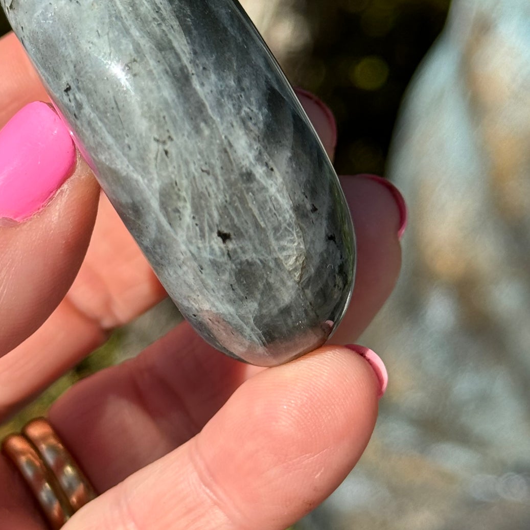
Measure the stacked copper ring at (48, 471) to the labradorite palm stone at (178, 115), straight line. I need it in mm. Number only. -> 68
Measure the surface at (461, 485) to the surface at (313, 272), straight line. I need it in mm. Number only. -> 107
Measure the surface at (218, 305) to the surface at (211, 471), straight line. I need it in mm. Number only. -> 25
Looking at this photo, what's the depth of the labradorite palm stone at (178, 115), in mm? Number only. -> 127
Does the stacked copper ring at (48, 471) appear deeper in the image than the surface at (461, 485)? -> No
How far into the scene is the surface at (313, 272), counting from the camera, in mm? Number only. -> 133
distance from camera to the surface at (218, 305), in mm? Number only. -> 134
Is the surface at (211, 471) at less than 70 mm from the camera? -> No
